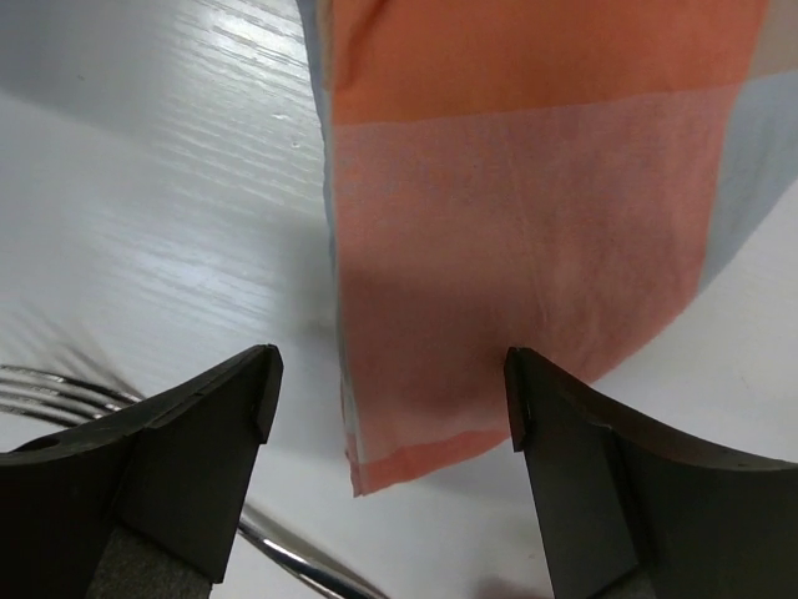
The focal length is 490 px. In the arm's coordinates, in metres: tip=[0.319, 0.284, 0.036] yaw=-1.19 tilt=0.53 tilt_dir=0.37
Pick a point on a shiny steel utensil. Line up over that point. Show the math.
Shiny steel utensil: pixel (51, 398)
Spot straight below the gripper: (391, 354)
Offset right in the image ≈ -0.124 m
Offset up in the image ≈ -0.026 m
Image right, in the arm's axes = (cos(yaw), sin(yaw)) = (cos(-1.19), sin(-1.19)) = (0.372, -0.928)
Image up, in the arm's axes = (-sin(yaw), cos(yaw)) = (0.928, 0.372)
Move = offset right × image right + offset up × image up = -0.124 × (0.372, -0.928) + (-0.026) × (0.928, 0.372) = (-0.070, 0.105) m
Goal = tip + move = (0.319, 0.284) + (-0.070, 0.105) = (0.249, 0.389) m
Distance to move = √((-0.070)² + 0.105²) = 0.126 m
Lined up before moving (within 0.02 m)? 0.126 ≥ 0.02, so no
